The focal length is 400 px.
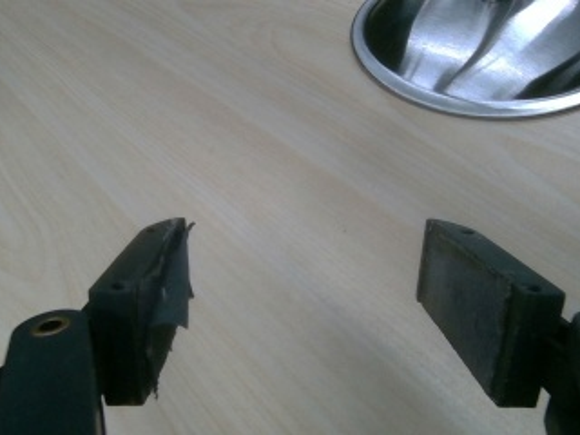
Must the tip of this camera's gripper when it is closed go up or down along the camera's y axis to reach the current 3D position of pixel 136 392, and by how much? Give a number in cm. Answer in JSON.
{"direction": "down", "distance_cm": 2.5}

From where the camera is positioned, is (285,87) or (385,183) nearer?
(385,183)

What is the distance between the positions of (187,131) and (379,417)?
16.3 cm

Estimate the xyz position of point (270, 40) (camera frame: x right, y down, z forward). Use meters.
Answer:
(-0.012, -0.111, 0.247)

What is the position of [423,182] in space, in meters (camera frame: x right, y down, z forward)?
(0.059, -0.016, 0.178)

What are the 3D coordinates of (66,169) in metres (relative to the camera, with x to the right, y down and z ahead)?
(-0.122, -0.026, 0.207)

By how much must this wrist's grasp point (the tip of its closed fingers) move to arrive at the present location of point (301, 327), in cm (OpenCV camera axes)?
(0.2, 3.5, 3.6)

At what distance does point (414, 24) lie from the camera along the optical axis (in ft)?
0.75

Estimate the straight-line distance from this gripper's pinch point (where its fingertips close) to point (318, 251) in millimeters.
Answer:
54

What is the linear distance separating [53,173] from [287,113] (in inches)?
5.17

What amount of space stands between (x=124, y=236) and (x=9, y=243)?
60 millimetres

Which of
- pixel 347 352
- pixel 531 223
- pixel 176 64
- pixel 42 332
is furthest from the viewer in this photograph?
pixel 176 64

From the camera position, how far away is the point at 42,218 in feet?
0.63

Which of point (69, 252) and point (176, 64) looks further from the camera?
point (176, 64)

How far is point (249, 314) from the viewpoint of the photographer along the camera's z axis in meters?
0.15

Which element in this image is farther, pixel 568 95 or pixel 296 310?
pixel 568 95

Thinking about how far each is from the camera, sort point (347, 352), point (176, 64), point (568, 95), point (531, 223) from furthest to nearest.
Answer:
point (176, 64), point (568, 95), point (531, 223), point (347, 352)

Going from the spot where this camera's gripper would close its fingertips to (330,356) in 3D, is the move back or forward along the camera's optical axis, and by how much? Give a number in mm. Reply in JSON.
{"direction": "forward", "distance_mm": 29}

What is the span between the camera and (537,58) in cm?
20.7

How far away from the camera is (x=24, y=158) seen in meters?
0.21

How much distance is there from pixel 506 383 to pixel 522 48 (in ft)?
0.66

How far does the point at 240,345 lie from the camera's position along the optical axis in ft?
0.48

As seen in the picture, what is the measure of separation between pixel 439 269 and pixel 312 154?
111 mm

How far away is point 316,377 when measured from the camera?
139 mm

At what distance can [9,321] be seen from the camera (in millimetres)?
163

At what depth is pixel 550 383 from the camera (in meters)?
0.07

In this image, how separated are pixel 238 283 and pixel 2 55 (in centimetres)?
26.6
